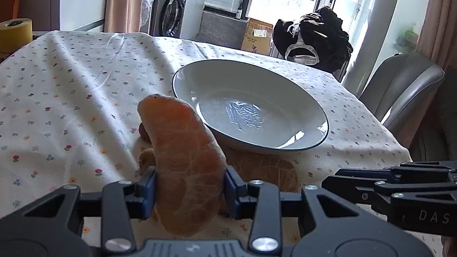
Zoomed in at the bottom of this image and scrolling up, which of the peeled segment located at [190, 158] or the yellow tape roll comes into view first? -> The peeled segment
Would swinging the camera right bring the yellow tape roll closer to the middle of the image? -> No
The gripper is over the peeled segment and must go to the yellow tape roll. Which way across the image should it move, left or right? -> Left
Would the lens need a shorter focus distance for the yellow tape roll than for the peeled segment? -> No
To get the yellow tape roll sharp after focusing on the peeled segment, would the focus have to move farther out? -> Yes
